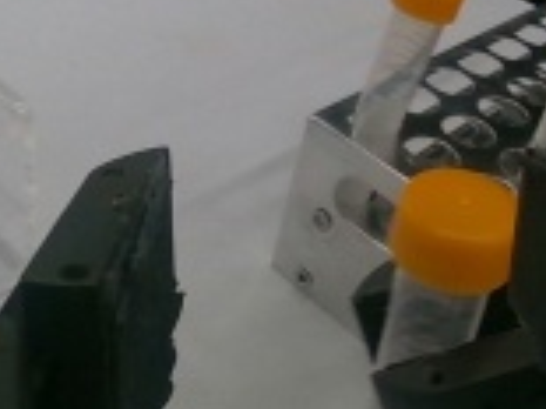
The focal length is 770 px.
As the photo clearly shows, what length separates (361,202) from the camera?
0.257 m

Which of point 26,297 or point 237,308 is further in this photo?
point 237,308

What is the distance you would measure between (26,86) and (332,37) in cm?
18.2

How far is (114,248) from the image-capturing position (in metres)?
0.081

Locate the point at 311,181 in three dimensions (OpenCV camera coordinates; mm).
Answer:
(13, -8, 268)

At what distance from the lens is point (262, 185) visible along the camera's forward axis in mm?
338

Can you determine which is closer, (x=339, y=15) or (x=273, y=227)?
(x=273, y=227)

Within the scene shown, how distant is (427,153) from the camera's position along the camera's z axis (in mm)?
252

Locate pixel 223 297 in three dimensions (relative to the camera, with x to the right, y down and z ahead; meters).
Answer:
(-0.019, 0.035, 0.286)

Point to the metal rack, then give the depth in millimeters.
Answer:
(350, 174), 255 millimeters

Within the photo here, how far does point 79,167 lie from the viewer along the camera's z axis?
326mm

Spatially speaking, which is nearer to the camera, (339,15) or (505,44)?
(505,44)

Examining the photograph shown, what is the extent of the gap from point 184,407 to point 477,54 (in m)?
0.179

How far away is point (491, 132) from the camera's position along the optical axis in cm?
26.7

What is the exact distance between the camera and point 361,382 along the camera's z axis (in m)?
0.269

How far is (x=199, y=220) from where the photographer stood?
1.030 feet

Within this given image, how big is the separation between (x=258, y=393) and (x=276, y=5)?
0.281 m

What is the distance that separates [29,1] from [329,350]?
267 millimetres
